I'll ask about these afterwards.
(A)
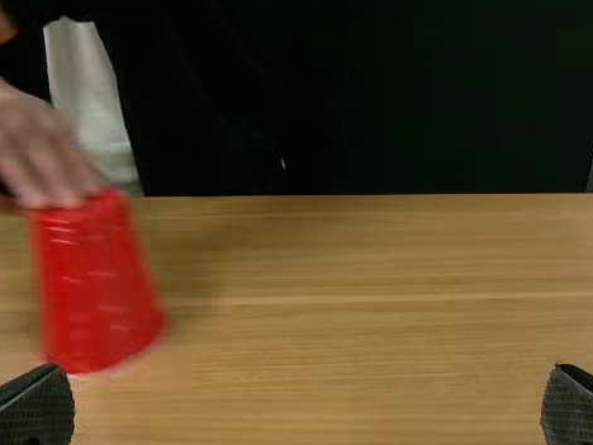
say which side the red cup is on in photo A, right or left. left
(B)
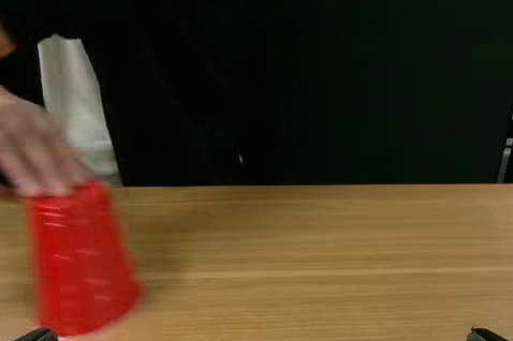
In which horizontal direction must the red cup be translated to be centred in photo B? right
